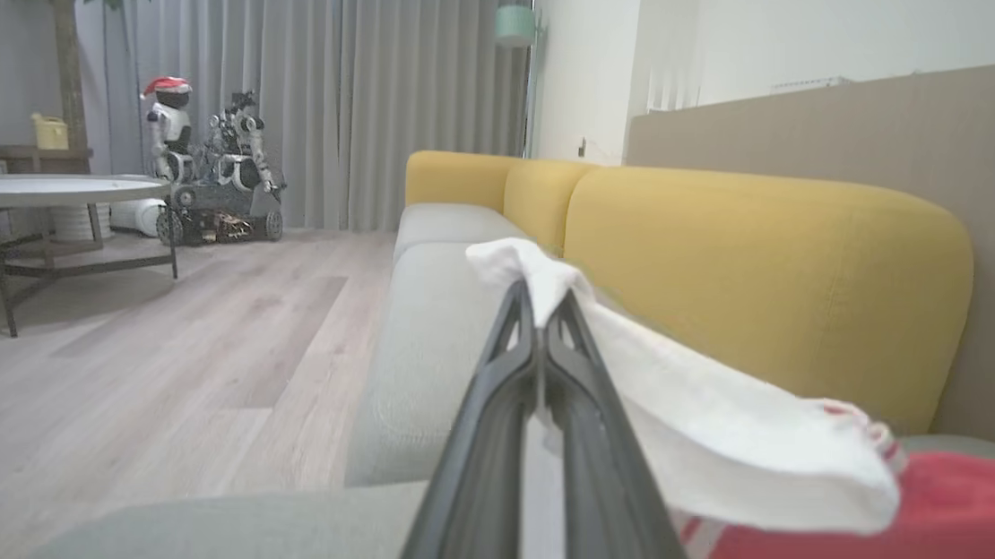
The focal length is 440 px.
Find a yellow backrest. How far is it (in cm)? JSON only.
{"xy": [801, 275], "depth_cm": 63.1}
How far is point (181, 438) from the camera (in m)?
0.952
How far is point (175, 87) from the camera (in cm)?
279.1
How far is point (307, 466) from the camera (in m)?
0.918
